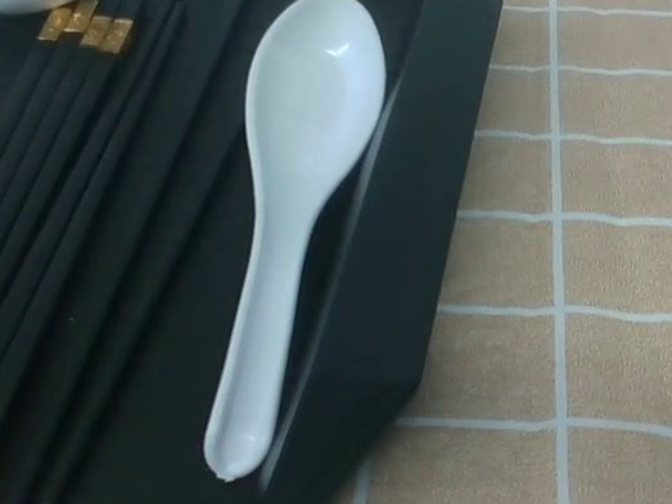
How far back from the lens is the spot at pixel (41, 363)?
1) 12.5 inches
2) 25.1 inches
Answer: 1
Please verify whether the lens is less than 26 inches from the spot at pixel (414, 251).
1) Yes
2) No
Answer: 1
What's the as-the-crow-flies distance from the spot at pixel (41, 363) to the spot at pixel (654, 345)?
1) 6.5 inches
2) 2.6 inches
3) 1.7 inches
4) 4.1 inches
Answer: 1
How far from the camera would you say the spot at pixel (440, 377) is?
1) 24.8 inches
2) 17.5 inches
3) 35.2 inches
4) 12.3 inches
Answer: 4
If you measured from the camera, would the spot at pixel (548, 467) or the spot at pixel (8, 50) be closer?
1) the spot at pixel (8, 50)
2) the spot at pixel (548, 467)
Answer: 2
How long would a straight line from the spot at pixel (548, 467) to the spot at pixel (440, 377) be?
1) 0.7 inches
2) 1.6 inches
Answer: 2
